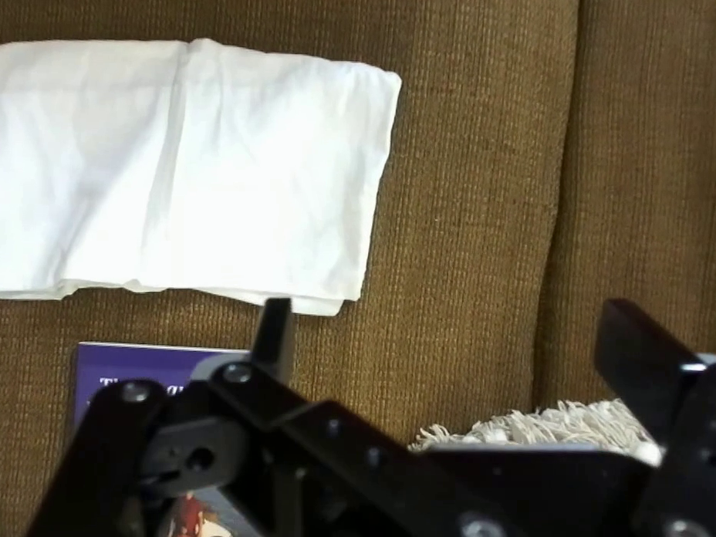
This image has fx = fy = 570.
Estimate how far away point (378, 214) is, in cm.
41.6
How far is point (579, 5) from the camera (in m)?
0.44
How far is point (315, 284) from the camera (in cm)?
40.0
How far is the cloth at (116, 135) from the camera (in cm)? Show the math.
Actual span ≈ 17.6 cm
Opposite edges: (111, 286), (120, 42)
Apparent span = √((120 - 111)² + (286 - 42)²) = 244 px
Depth = focal length · actual span / apparent span = 570 · 17.6 / 244 = 41.1 cm
